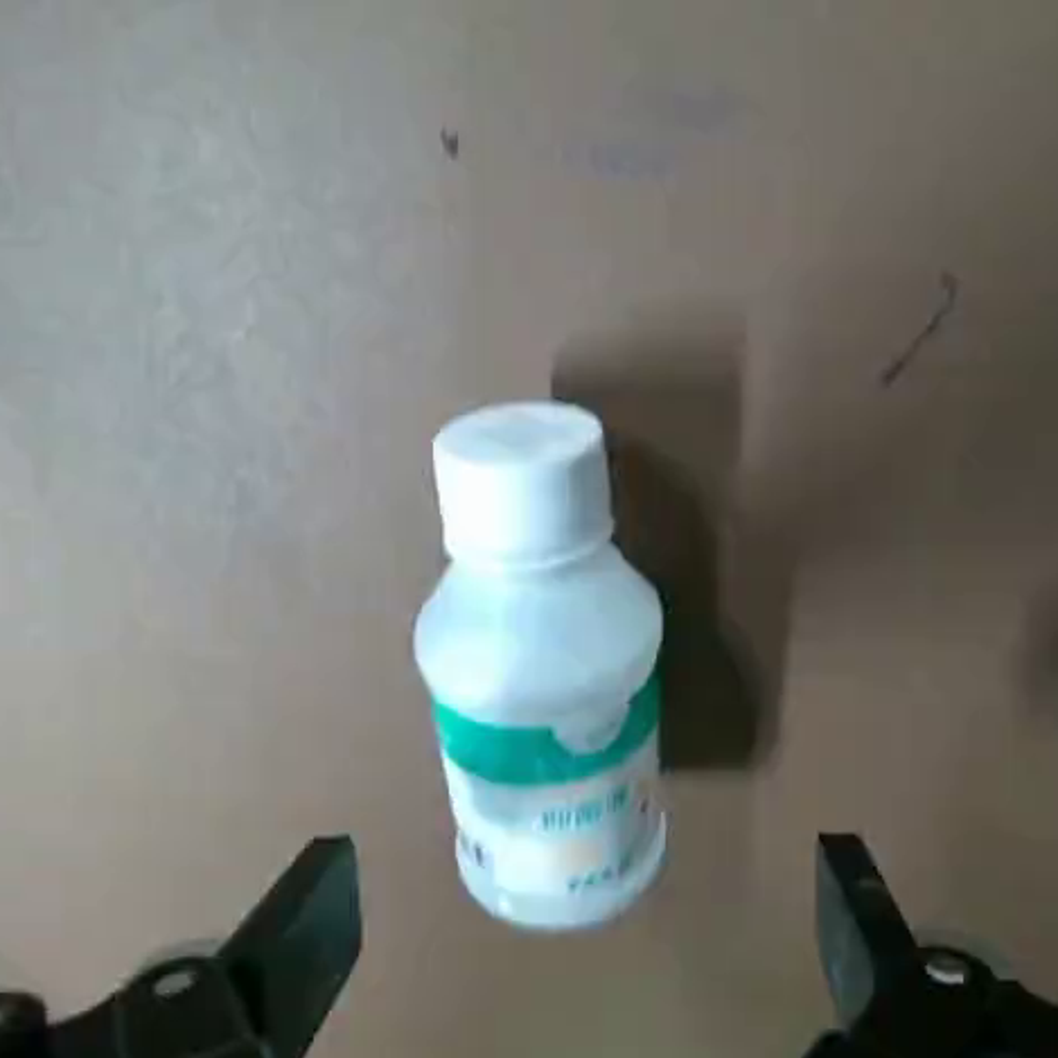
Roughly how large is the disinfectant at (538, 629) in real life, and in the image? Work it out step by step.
True span ≈ 10.4 cm
Edge pixels: (536, 402), (542, 928)
Apparent span = sqrt((542 - 536)^2 + (928 - 402)^2) = 526 px
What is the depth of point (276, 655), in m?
0.210
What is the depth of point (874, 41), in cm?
12.8
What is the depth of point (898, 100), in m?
0.131
